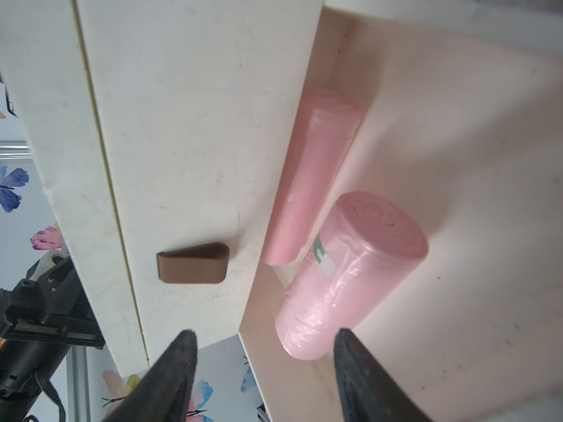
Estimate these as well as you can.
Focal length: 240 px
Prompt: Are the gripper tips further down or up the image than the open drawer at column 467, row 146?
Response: down

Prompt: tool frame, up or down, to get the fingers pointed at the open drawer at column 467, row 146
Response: up

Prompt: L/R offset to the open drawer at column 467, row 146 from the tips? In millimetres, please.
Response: 94 mm to the right

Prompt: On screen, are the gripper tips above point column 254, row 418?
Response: yes

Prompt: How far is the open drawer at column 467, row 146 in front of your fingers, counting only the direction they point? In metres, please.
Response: 0.046 m

